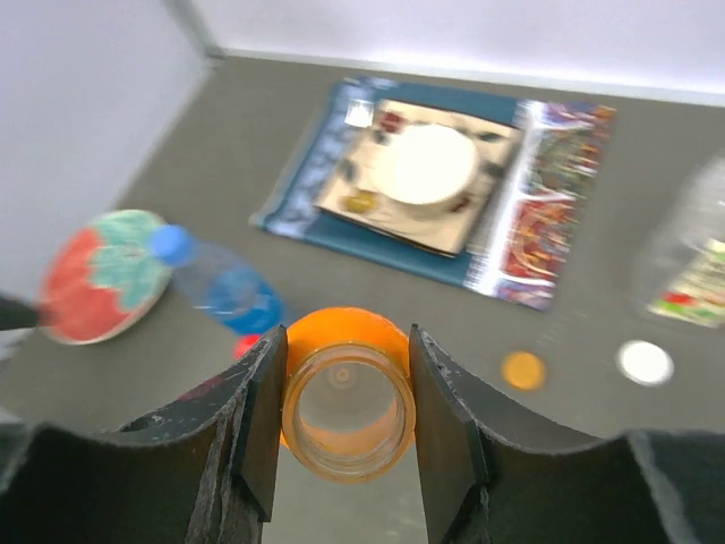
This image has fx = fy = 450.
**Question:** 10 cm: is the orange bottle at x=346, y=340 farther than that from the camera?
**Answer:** Yes

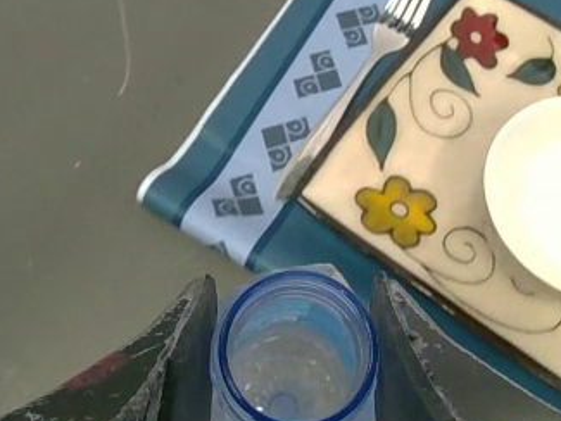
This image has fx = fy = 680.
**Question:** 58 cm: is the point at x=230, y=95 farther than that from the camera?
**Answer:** No

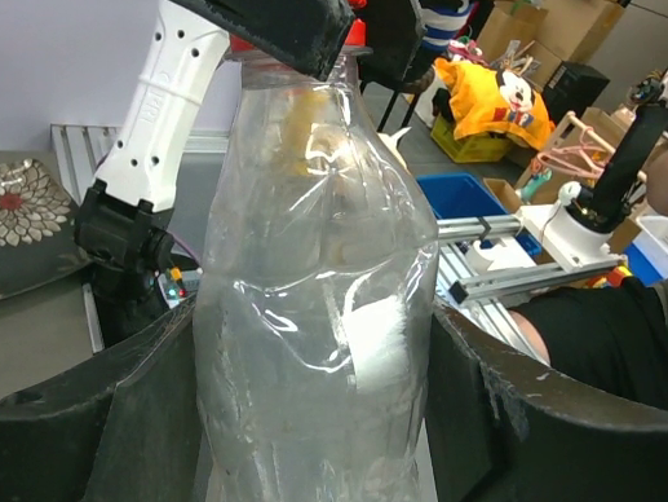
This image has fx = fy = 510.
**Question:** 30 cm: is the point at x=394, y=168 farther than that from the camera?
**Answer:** No

